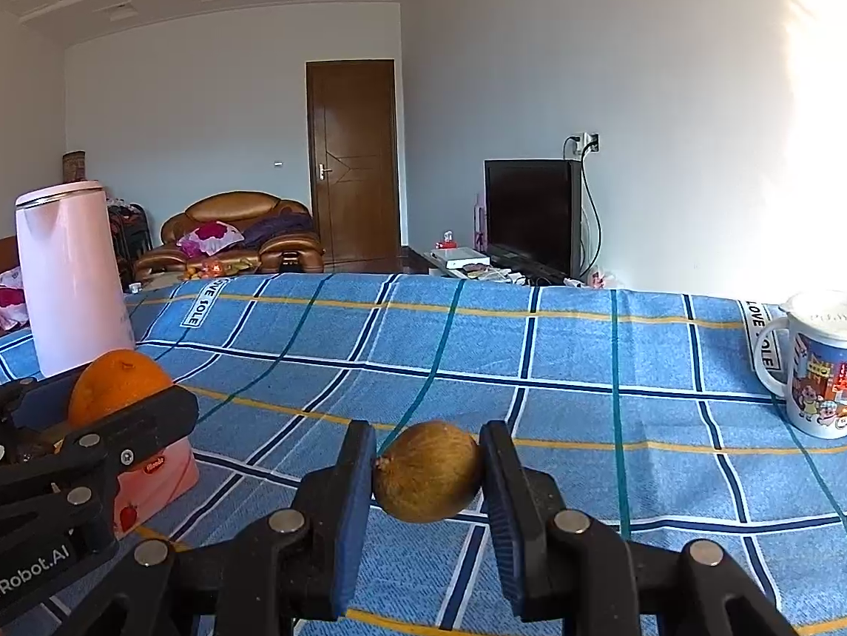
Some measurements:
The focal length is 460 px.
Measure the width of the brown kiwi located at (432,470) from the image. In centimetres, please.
about 2.8 centimetres
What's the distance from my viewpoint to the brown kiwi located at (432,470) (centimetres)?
about 10.4 centimetres
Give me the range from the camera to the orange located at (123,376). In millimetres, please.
about 135 millimetres
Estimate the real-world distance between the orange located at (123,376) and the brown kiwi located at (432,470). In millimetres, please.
about 114 millimetres
